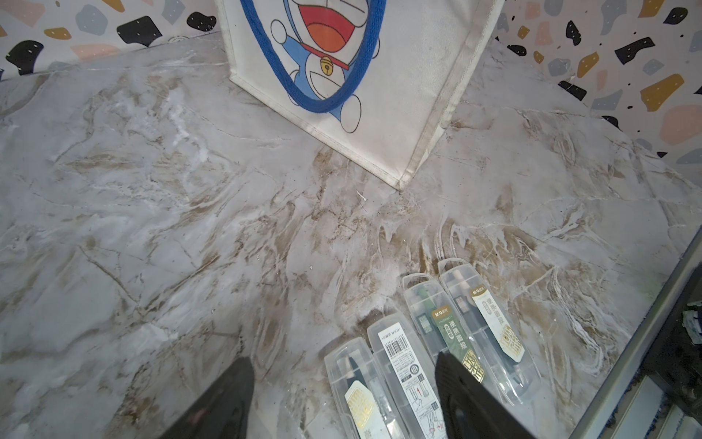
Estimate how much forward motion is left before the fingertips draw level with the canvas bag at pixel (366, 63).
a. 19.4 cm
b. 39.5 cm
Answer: a.
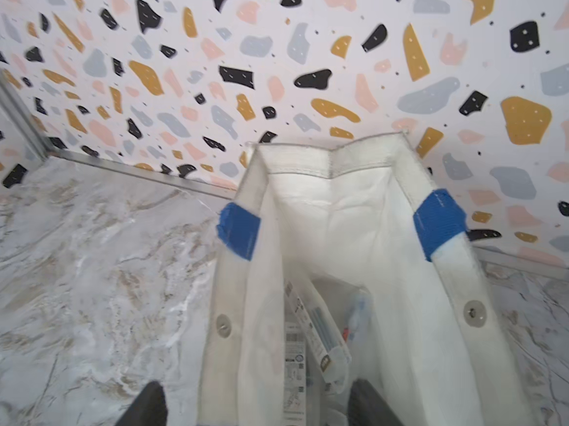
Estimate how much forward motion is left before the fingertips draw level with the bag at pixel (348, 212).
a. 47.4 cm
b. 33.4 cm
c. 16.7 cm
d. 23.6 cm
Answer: d.
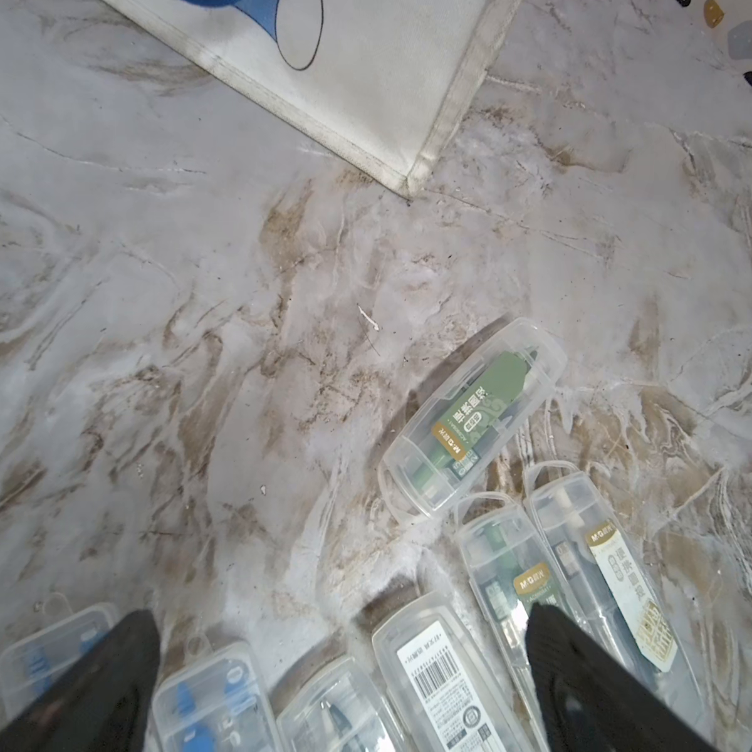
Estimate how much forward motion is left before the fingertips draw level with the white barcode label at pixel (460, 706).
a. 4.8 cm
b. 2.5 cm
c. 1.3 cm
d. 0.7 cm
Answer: a.
